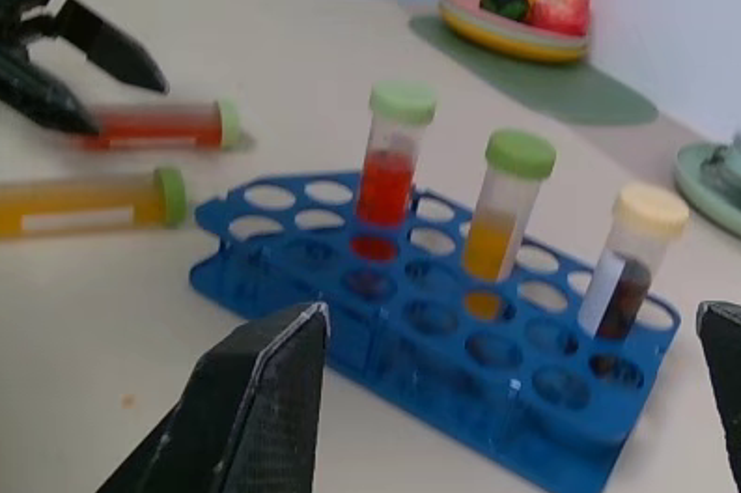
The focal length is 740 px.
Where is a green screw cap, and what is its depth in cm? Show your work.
Location: (168, 182)
Opposite edges: (165, 167), (180, 223)
Span in pixels = √((180 − 165)² + (223 − 167)²) = 58 px
Actual span ≈ 3.3 cm
Distance = focal length × actual span / span in pixels = 740 × 3.3 / 58 = 42.1 cm
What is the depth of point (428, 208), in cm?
47.8
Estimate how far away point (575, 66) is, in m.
0.927
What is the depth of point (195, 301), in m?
0.384
